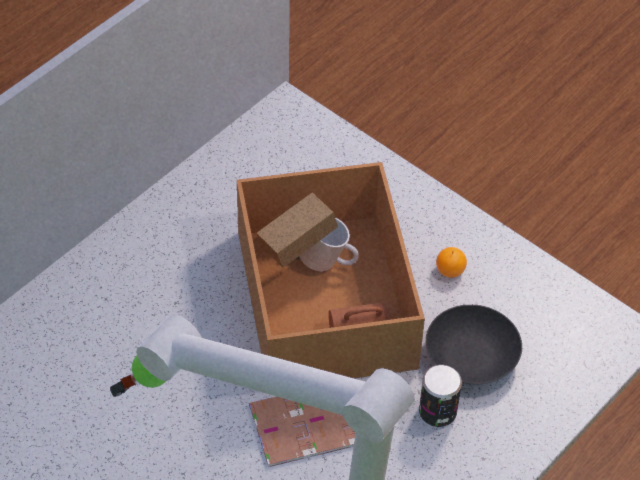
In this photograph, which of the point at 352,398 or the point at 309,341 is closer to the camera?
the point at 352,398

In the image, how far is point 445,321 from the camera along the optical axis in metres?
3.21

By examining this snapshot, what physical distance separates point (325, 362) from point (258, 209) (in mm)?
398

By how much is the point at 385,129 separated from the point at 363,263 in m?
1.40

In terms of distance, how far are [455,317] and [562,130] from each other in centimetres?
160.3

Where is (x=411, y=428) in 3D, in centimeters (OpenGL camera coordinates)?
(17.5, -36.1, -308.6)

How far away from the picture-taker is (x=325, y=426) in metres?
3.07

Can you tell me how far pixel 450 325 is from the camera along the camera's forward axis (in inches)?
126.75

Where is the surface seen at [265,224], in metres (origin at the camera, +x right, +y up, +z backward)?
(-0.114, 0.032, -3.361)

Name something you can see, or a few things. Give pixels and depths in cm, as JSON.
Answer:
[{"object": "mug", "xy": [329, 250], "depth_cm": 323.9}, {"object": "bowl", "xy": [474, 343], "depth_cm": 320.9}]

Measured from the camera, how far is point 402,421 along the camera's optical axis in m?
3.10

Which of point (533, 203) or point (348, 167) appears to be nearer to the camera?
point (348, 167)

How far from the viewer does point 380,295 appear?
3.28 metres

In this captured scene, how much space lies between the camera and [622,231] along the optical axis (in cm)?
445.8

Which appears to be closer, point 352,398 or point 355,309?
point 352,398

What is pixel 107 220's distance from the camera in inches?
133.52

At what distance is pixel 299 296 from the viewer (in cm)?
327.4

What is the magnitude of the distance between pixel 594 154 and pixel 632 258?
384 millimetres
